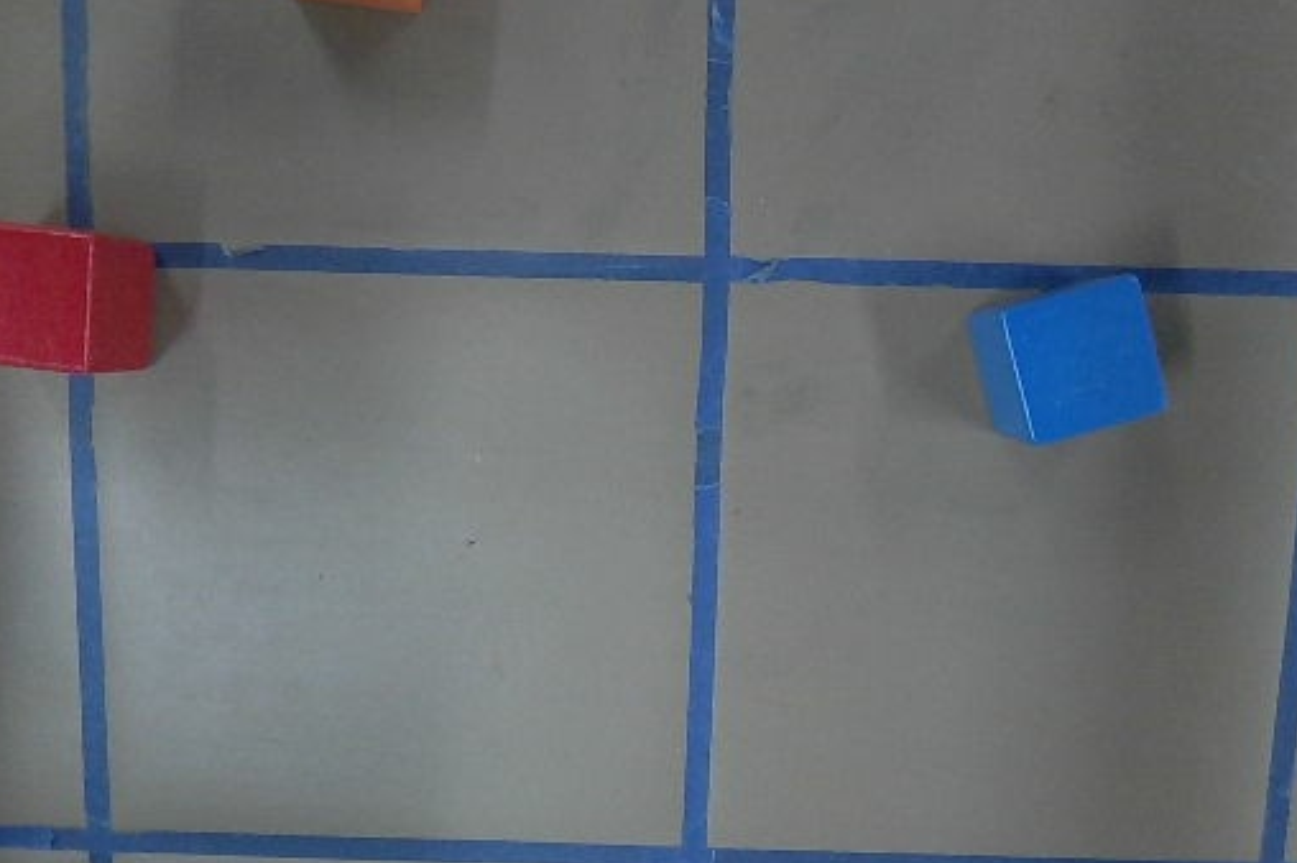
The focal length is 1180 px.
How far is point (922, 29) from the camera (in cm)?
44.2
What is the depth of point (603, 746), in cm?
48.1
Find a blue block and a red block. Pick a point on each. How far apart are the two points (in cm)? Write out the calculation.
Blue block: at (1065, 356), depth ≈ 41.0 cm
Red block: at (49, 300), depth ≈ 40.8 cm
Offset across the image ≈ 35.3 cm
Depth offset = 41.0 − 40.8 = 0.2 cm
Total distance = √(offset across the image² + depth offset²) = √(35.3² + 0.2²) = 35.3 cm
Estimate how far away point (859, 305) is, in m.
0.456
